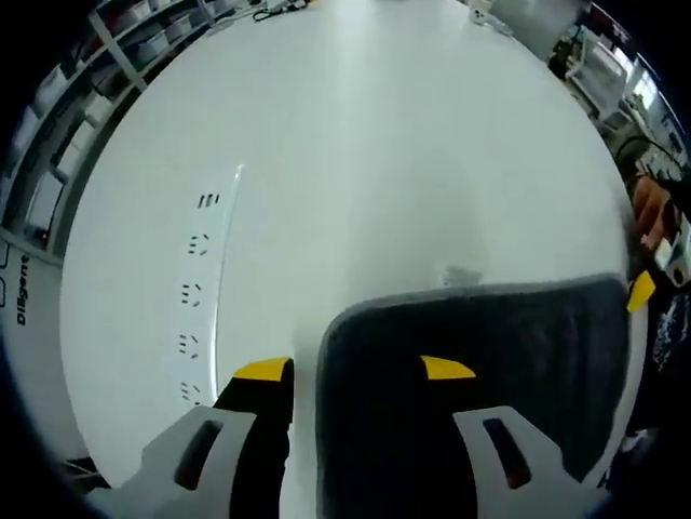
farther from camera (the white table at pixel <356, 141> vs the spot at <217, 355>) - the white table at pixel <356, 141>
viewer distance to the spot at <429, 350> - 114 millimetres
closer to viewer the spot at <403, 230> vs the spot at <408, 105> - the spot at <403, 230>
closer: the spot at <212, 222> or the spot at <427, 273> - the spot at <427, 273>
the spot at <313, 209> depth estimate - 163 millimetres
